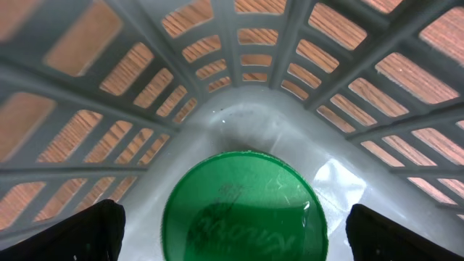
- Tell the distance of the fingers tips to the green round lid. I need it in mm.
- 8 millimeters
